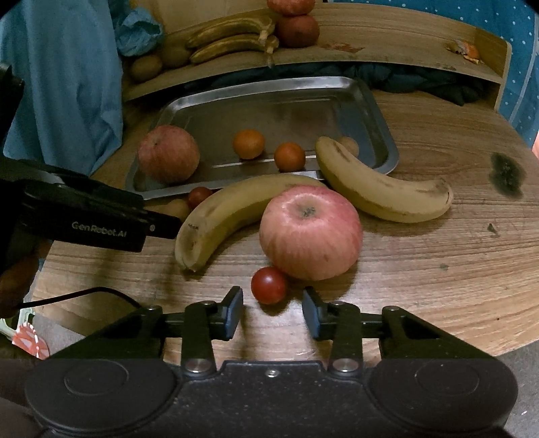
Which of the two, the small red cherry tomato at (268, 285) or the pink-red upright apple at (311, 232), is physically smaller?
Answer: the small red cherry tomato
how far and which way, in camera directions (left/right, up/down, forward/back), is the pink-red upright apple at (311, 232) from the small red cherry tomato at (268, 285)? I need it in millimeters.
Answer: 24 millimetres right / 33 millimetres up / 18 millimetres back
